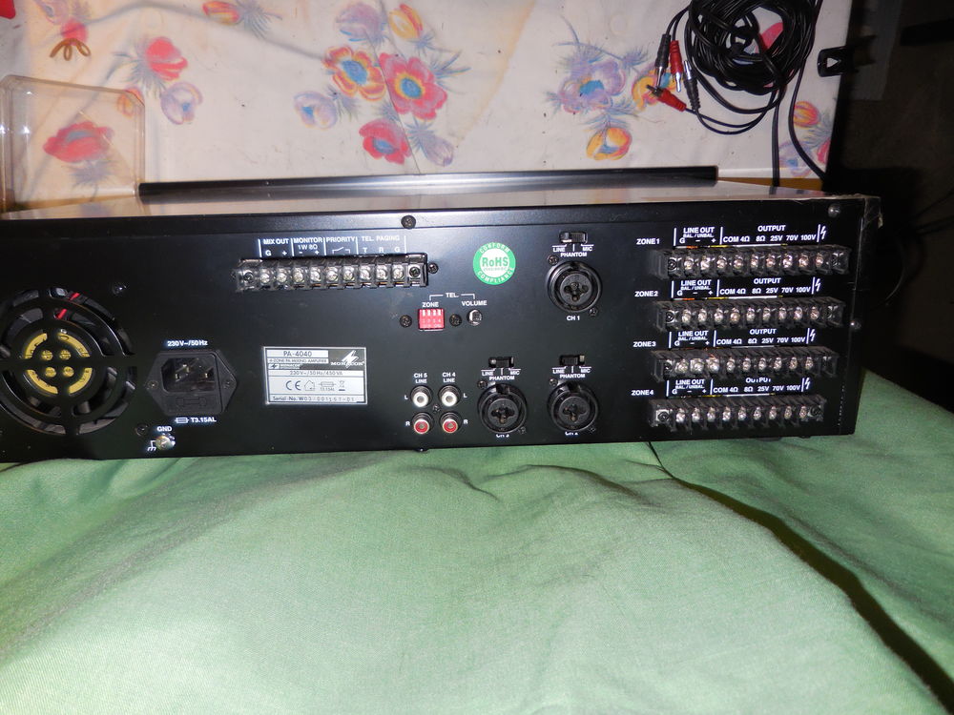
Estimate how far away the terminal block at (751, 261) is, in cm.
32.5
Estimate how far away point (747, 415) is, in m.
0.338
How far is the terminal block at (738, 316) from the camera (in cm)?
33.1
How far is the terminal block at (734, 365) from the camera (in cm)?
33.8
